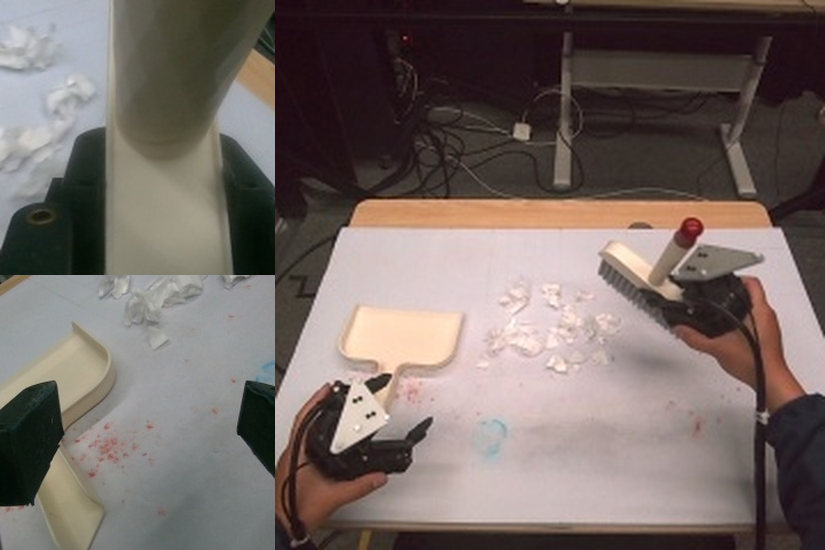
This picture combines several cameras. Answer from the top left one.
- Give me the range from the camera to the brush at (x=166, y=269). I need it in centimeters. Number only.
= 7.7
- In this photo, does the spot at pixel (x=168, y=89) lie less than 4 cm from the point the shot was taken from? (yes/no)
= no
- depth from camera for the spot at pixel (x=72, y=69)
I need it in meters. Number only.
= 0.315
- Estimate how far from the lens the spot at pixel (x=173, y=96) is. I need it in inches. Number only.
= 3.1
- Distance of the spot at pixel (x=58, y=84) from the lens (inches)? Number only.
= 11.8
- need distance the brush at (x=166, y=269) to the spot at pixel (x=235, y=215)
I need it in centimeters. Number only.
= 2.0
